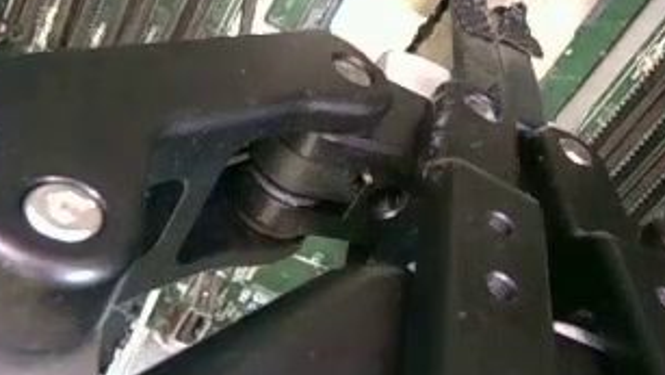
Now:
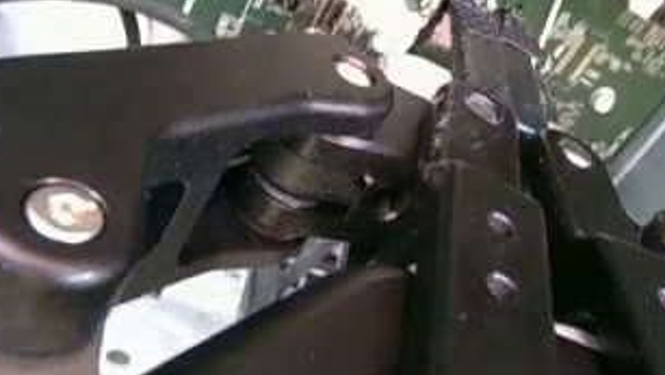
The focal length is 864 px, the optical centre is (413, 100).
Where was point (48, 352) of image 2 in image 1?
on the gripper
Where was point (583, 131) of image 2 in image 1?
out of view
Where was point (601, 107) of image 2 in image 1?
out of view
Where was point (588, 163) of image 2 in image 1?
on the gripper
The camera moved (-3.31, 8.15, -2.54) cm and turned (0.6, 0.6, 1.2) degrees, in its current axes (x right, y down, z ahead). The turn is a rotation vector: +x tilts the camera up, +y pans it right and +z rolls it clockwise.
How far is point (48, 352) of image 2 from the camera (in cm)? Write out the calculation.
In image 1: it moves with the camera, so can't triangulate
Depth ≈ 6.8 cm
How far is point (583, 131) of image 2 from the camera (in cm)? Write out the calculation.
In image 1: out of view, so can't triangulate
Depth ≈ 27.6 cm
